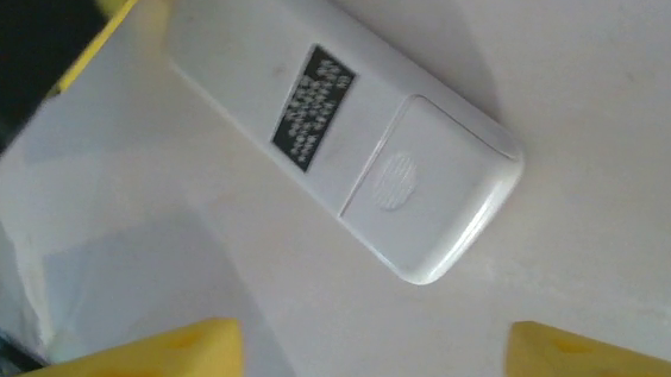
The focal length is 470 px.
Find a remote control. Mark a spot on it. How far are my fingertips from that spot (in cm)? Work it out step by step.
Where the fingertips would meet: pixel (374, 341), depth: about 9.4 cm
Remote control: pixel (340, 169), depth: about 14.1 cm
Forward = object depth - fingertip depth = 14.1 - 9.4 = 4.7 cm
Right of the fingertips: about -0.9 cm
Down from the fingertips: about -3.5 cm
Distance = sqrt(forward^2 + right^2 + down^2) = sqrt(4.7^2 + (-0.9)^2 + (-3.5)^2) = 5.9 cm
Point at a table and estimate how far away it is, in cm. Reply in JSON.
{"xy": [608, 32], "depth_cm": 11.2}
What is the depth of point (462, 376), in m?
0.157
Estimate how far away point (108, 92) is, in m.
0.227
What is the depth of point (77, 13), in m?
0.097
